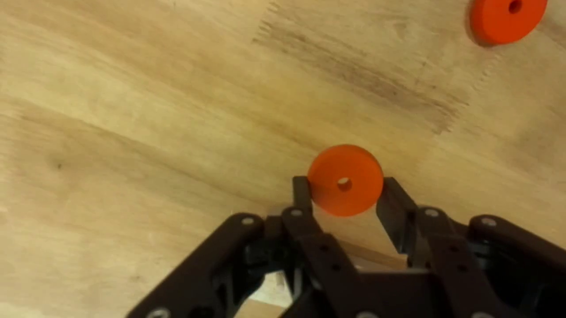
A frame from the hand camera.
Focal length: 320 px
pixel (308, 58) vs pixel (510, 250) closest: Pixel (510, 250).
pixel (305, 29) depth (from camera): 17cm.
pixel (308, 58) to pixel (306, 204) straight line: 9cm.
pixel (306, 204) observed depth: 13cm.
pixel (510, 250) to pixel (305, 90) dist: 12cm.
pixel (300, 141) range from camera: 20cm.
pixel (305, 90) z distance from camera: 19cm.
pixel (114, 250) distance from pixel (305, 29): 19cm.
